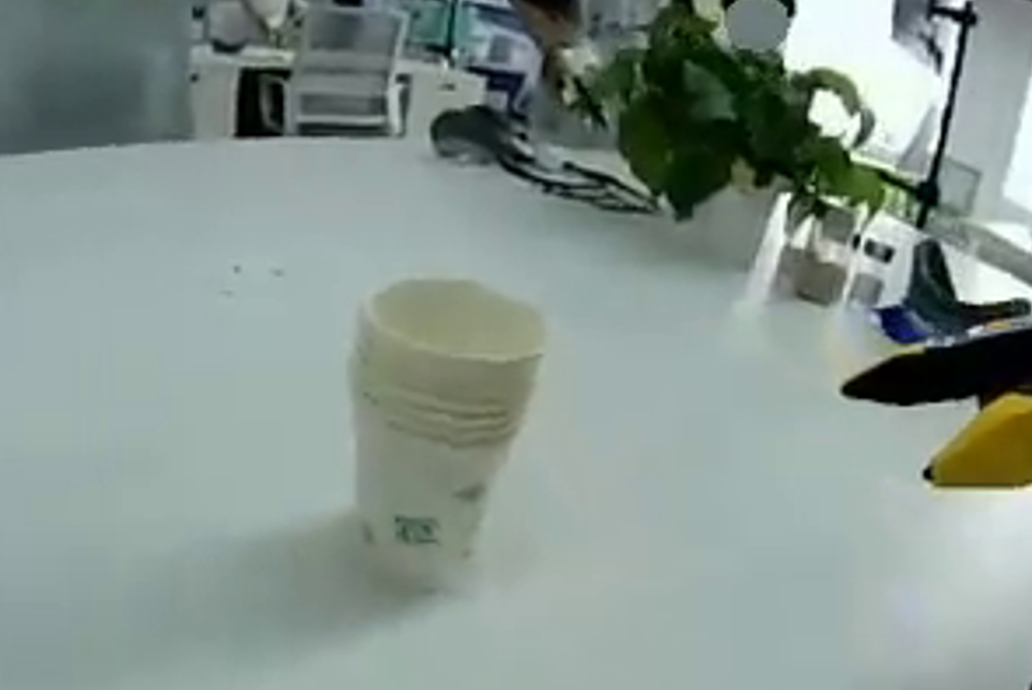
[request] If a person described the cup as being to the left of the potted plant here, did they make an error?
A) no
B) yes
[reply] A
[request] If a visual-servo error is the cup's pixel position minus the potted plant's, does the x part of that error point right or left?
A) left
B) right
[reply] A
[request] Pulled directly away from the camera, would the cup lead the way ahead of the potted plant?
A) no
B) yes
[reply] A
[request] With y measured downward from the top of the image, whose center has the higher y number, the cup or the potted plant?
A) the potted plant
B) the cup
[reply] B
